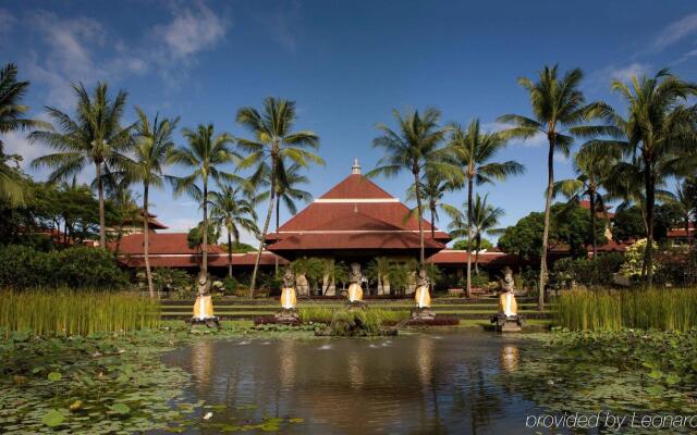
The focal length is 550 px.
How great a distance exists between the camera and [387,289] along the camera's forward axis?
109ft

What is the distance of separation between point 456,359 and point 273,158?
76.6ft

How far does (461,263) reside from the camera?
42656 mm

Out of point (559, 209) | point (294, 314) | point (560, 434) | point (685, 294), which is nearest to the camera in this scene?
point (560, 434)

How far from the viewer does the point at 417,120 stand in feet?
99.5

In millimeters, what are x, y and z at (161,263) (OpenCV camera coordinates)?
(-15068, 3734, 44719)

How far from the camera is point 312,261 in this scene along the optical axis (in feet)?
102

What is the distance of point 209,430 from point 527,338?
11.0 m

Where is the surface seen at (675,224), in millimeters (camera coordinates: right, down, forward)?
(28783, 623, 48750)

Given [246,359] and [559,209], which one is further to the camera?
[559,209]

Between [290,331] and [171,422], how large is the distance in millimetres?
11042

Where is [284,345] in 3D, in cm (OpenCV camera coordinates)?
(-149, 298, 1293)

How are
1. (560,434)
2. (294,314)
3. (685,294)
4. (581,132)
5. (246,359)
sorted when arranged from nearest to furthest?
(560,434)
(246,359)
(685,294)
(294,314)
(581,132)

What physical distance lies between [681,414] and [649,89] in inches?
851

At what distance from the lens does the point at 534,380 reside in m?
7.93

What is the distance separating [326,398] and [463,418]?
1.77m

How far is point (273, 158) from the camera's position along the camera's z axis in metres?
32.1

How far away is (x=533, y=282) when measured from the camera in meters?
36.2

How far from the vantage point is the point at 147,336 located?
13.5 meters

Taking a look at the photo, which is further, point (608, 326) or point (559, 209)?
point (559, 209)

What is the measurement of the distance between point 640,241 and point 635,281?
639cm

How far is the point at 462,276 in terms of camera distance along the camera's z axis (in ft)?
137

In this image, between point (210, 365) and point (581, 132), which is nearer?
point (210, 365)
